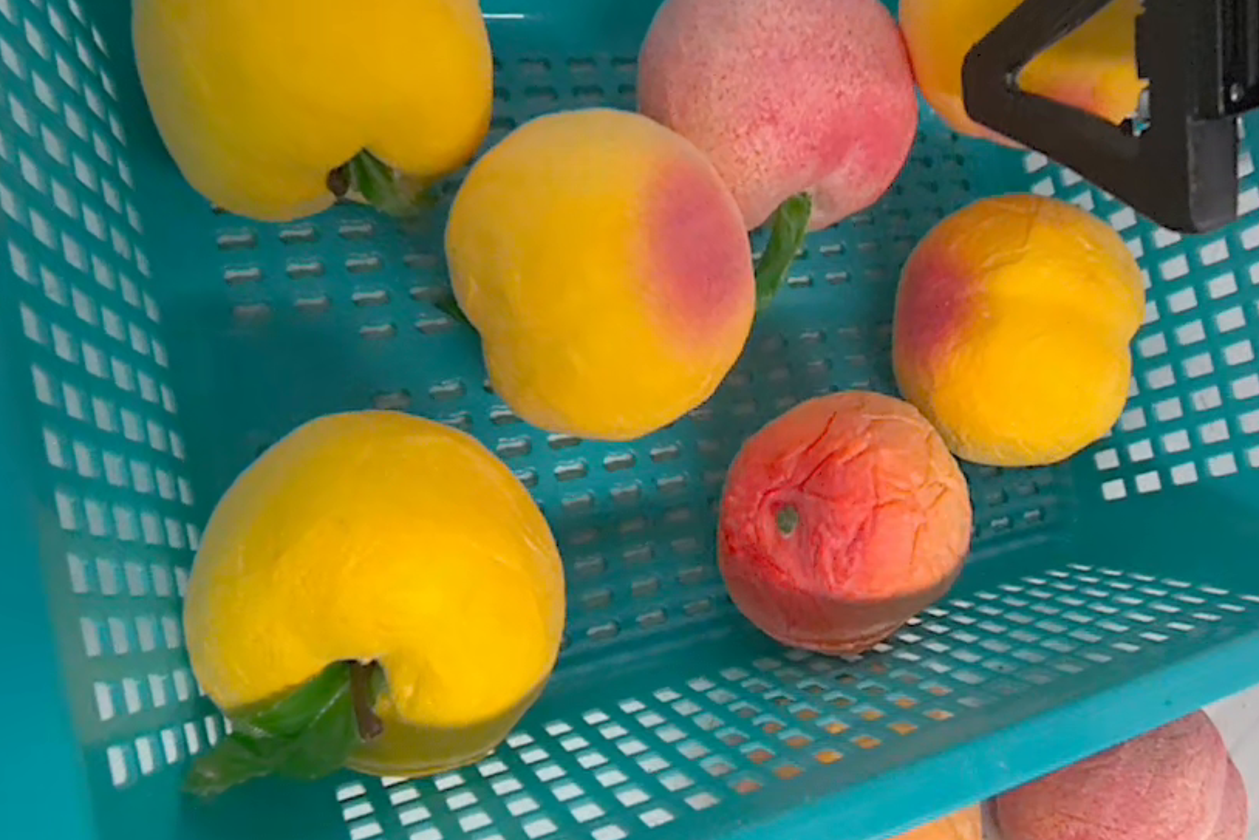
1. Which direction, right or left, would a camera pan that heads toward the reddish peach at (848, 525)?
right
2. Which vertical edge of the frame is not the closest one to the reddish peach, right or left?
left
